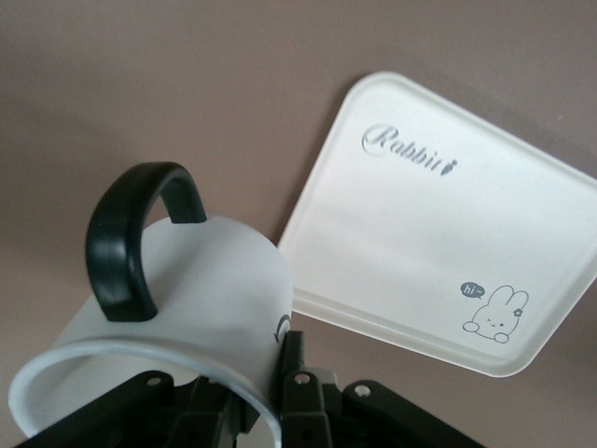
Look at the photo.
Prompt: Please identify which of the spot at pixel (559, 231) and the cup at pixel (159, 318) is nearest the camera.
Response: the cup at pixel (159, 318)

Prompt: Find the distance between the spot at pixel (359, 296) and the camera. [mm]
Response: 349 mm from the camera.

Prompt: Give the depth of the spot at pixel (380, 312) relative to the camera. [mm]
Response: It's 358 mm away.

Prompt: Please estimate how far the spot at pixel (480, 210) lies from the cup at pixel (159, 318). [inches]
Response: Somewhere around 12.2 in.

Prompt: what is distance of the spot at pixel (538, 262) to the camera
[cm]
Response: 35.6 cm or so.

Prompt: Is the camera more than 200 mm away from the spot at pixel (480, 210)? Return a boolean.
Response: true

